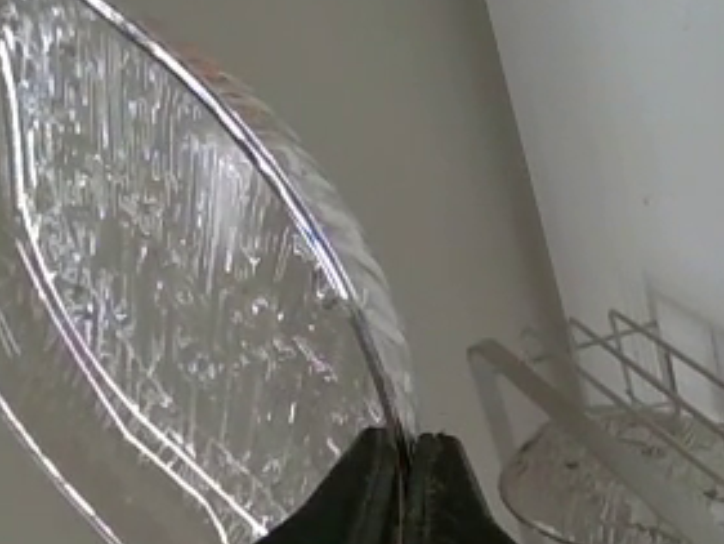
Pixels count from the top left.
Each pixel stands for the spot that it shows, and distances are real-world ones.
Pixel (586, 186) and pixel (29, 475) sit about 41.7 centimetres from each other.
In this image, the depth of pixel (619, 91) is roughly 53.7 centimetres.
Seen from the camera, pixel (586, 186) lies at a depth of 62.5 centimetres.
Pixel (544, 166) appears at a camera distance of 67.8 centimetres.
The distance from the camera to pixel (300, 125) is 68.4 centimetres.
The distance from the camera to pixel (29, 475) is 69.7 centimetres.
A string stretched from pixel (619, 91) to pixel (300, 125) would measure 23.1 centimetres.
